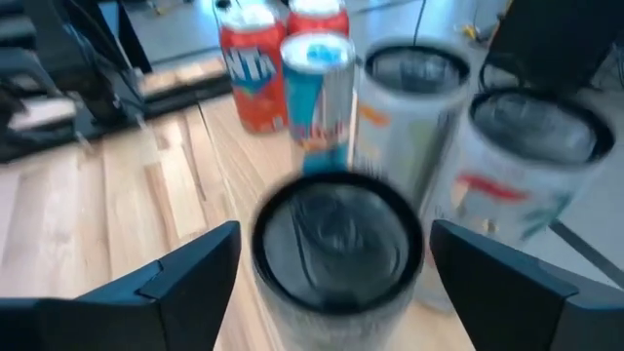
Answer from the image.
[request] Is the can @ 252,30 rightward of where the gripper currently is?
A: Yes
B: No
[reply] B
[request] Would the jaws have to travel up or down in the wrist-cam image to be aimed directly at the canned beverage @ 529,146?
A: down
B: up
[reply] B
[request] In the photo, does the canned beverage @ 529,146 appear to the left of the hand?
A: Yes
B: No
[reply] B
[request] how far do I still have to push forward to be even with the canned beverage @ 529,146
A: 1.4 cm
B: 0.5 cm
C: 2.4 cm
D: 0.8 cm
[reply] C
[request] The can @ 252,30 — how far ahead of the fingertips along the approach axis?
A: 21.5 cm
B: 37.3 cm
[reply] A
